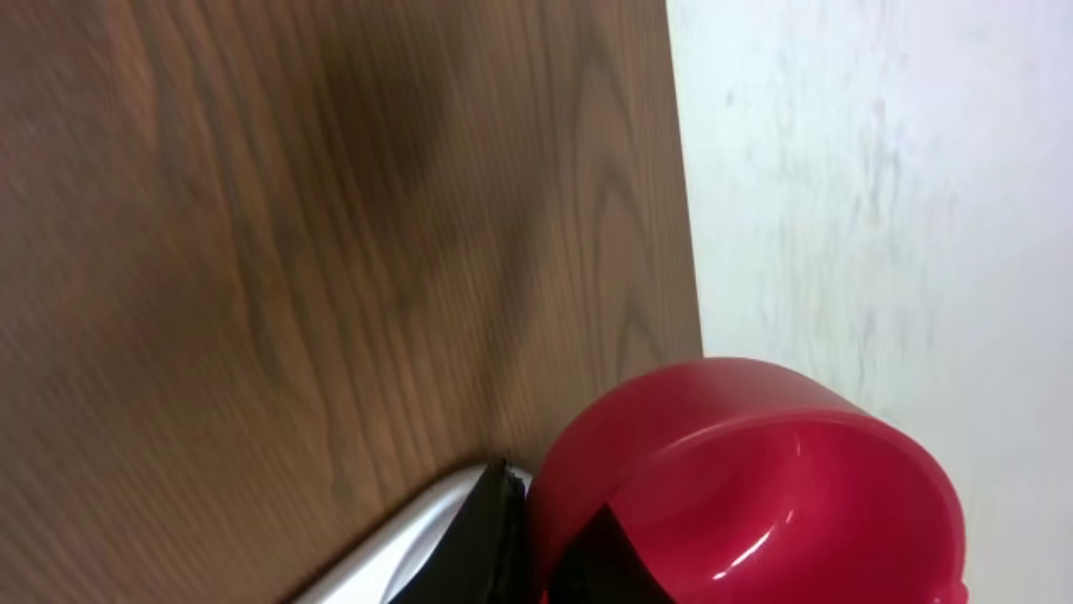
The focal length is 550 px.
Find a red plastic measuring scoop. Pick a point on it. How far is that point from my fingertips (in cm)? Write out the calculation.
Where the fingertips would meet: at (536, 495), depth ≈ 9.5 cm
Red plastic measuring scoop: at (780, 502), depth ≈ 10.1 cm
Forward = object depth - fingertip depth = 10.1 - 9.5 = 0.6 cm
Right of the fingertips ≈ 4.6 cm
Down from the fingertips ≈ 0.4 cm
Straight-line distance = sqrt(forward^2 + right^2 + down^2) = sqrt(0.6^2 + 4.6^2 + 0.4^2) = 4.7 cm
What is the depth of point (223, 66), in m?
0.200
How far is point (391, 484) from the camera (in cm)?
28.9
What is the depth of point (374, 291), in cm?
26.2
